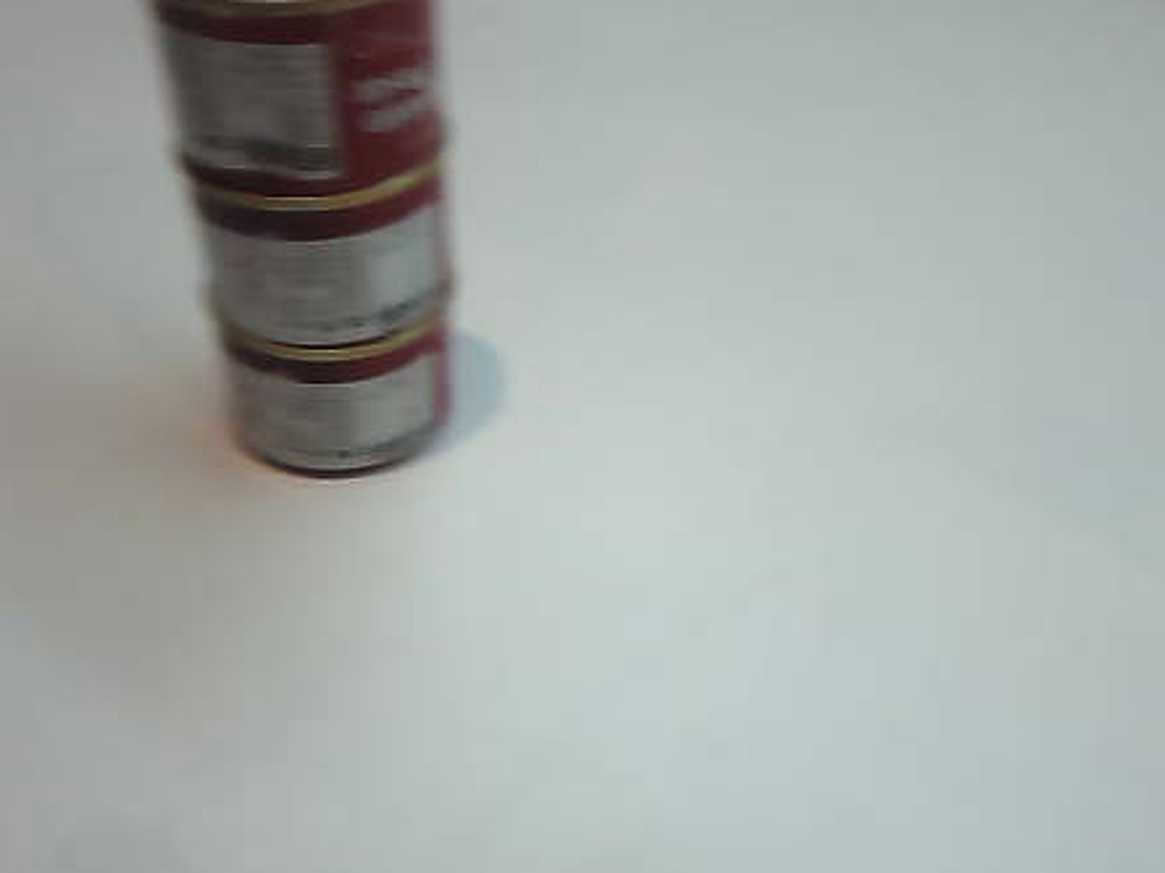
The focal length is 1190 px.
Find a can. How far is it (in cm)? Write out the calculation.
Pixel: (293, 9)
Endpoints: (167, 54), (432, 46)
Apparent size = √((432 − 167)² + (54 − 46)²) = 265 px
Real size ≈ 4.7 cm
Distance from the camera = focal length × real size ÷ apparent size = 1190 × 4.7 ÷ 265 = 21.1 cm
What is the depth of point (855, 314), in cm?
34.2
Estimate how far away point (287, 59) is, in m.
0.209
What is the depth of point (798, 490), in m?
0.286
